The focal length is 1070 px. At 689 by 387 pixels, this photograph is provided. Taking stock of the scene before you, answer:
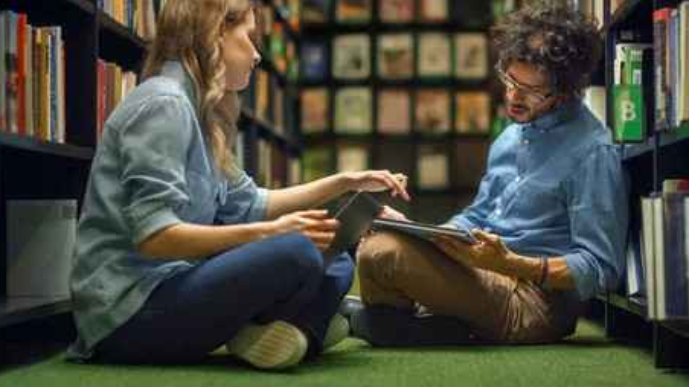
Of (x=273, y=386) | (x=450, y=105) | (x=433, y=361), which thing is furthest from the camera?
(x=450, y=105)

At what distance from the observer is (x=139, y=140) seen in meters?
2.07

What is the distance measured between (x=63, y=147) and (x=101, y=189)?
0.39 meters

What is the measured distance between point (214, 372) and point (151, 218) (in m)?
0.33

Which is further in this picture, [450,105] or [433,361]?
[450,105]

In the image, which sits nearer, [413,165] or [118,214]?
[118,214]

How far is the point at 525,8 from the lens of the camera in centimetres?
274

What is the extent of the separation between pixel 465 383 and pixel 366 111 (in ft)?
19.4

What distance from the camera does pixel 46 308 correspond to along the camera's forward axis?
2.35 m

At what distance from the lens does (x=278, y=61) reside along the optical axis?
22.1 ft

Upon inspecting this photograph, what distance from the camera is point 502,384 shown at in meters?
1.93

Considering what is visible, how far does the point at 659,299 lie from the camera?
199cm

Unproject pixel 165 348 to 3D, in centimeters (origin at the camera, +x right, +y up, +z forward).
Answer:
(-36, -31, 215)

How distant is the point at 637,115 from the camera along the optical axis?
7.76 ft

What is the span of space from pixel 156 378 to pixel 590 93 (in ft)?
5.52

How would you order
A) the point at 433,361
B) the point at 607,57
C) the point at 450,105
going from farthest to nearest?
the point at 450,105 > the point at 607,57 > the point at 433,361

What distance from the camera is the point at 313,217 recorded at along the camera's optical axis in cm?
213

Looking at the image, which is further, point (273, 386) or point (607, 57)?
point (607, 57)

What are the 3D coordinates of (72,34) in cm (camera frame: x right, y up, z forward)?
(-69, 40, 268)

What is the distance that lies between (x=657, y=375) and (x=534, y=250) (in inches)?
22.2

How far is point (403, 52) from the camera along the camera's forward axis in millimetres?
7795

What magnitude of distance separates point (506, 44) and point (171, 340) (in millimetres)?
1154

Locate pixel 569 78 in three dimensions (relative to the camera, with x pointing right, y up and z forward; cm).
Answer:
(55, 28, 262)
